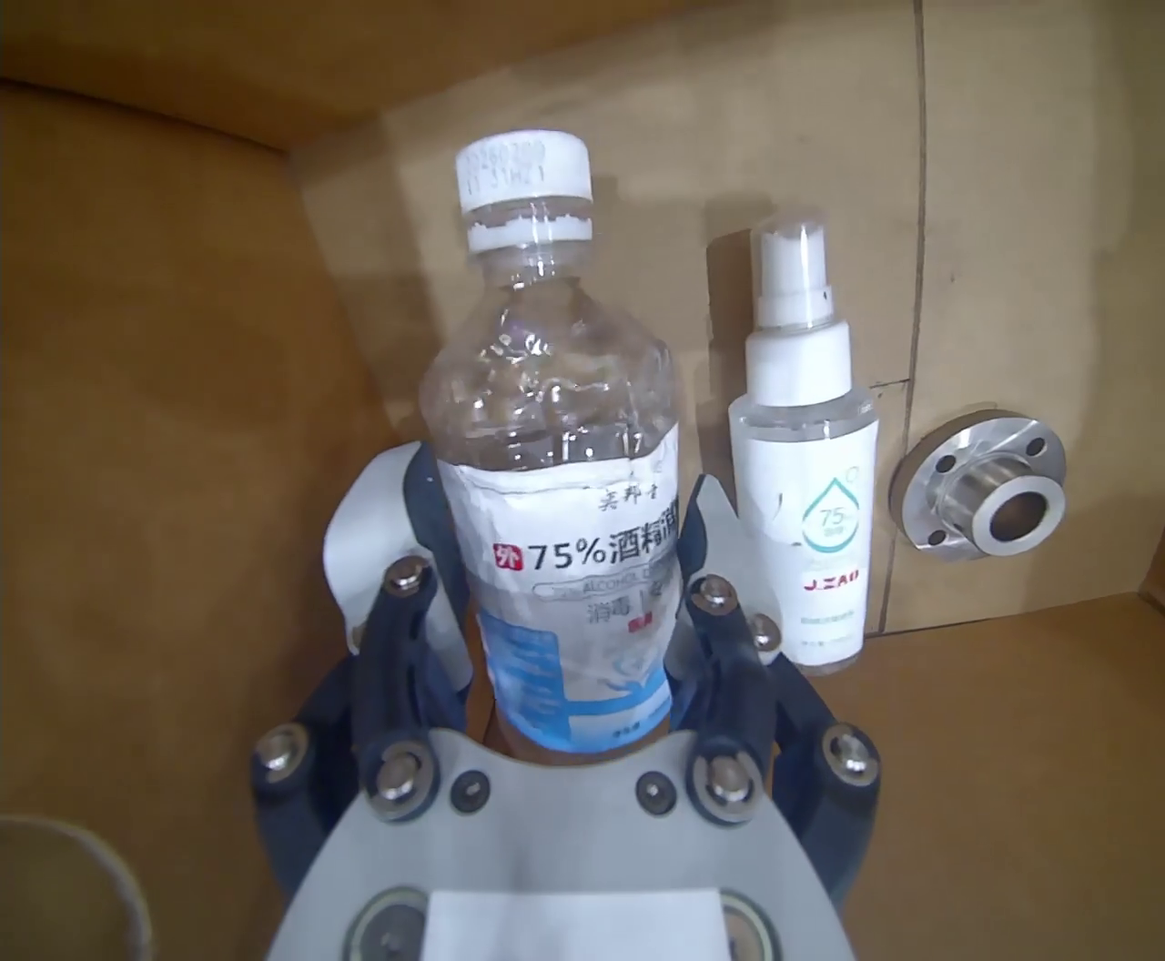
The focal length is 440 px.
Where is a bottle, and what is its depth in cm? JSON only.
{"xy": [548, 409], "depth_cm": 8.6}
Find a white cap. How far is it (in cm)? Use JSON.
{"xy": [515, 165], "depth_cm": 7.9}
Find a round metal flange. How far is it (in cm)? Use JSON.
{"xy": [980, 485], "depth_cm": 13.0}
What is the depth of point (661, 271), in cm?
12.8
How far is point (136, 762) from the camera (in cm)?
6.5
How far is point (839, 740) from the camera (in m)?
0.07
